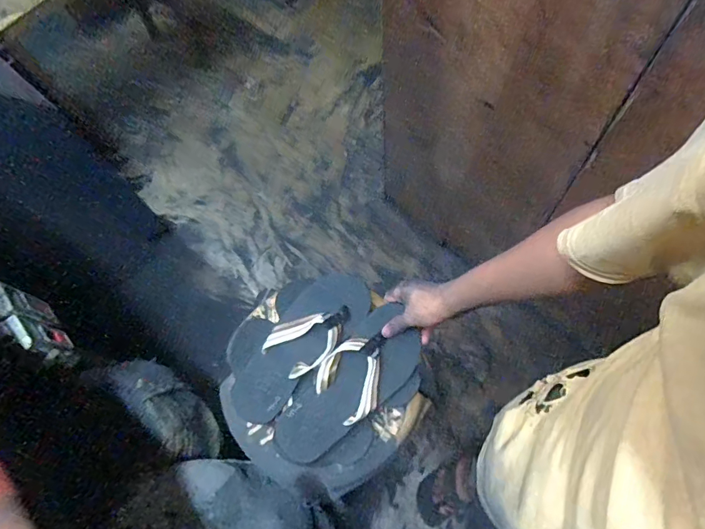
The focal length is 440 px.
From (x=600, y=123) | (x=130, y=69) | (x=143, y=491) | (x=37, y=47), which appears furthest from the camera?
(x=130, y=69)

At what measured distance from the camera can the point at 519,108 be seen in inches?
34.01

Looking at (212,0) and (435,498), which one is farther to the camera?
(212,0)

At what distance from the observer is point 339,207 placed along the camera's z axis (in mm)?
1640

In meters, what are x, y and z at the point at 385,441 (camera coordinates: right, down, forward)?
(0.049, 0.265, 0.651)

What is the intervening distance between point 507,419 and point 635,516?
0.244 m

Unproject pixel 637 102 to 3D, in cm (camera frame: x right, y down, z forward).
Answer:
(46.6, -26.5, 71.2)

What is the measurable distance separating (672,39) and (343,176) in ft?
3.917

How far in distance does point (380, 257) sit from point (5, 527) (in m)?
1.297

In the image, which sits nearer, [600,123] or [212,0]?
[600,123]

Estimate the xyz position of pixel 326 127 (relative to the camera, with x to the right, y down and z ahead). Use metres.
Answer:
(-0.106, -0.559, 1.774)

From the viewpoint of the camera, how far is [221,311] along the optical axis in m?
1.448

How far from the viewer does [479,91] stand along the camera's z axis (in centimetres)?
89.0

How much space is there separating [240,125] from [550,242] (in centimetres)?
163.3

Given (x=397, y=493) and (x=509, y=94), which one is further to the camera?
(x=397, y=493)

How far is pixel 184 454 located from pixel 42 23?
1661 millimetres

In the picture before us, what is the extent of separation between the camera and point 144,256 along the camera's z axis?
4.943 feet

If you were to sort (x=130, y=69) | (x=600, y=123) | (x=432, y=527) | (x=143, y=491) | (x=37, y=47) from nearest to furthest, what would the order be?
(x=143, y=491)
(x=600, y=123)
(x=432, y=527)
(x=37, y=47)
(x=130, y=69)

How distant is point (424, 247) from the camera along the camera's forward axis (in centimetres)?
150.9

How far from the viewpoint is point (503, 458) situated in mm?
491

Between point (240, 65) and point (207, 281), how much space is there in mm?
1005

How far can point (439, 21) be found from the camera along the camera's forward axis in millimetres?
806

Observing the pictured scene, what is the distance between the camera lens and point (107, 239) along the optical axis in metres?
1.456
